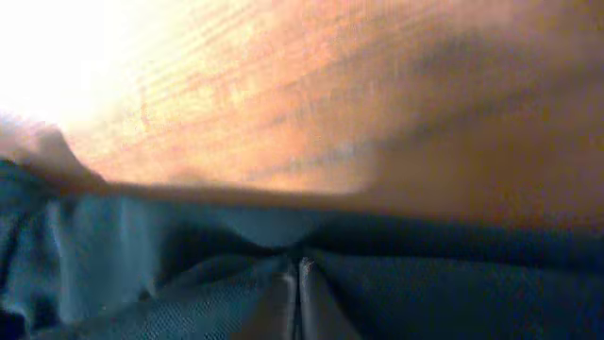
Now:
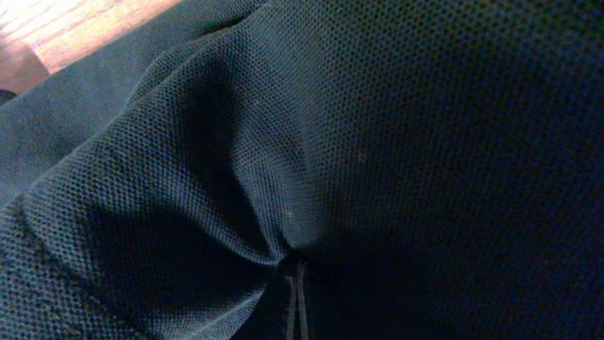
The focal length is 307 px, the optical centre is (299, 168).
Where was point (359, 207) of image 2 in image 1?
out of view
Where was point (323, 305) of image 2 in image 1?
on the gripper
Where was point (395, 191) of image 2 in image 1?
out of view
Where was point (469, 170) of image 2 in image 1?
out of view
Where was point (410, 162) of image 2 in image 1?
out of view
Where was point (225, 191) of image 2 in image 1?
out of view
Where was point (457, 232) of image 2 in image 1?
out of view
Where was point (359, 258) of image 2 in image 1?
out of view
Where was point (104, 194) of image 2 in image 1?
out of view
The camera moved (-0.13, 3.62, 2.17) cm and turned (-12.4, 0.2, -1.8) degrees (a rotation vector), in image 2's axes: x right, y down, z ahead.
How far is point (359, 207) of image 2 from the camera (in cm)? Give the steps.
Same point in image 1: out of view, so can't triangulate
Depth ≈ 8.4 cm
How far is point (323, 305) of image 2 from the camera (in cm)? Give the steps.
Same point in image 1: it moves with the camera, so can't triangulate
Depth ≈ 6.4 cm
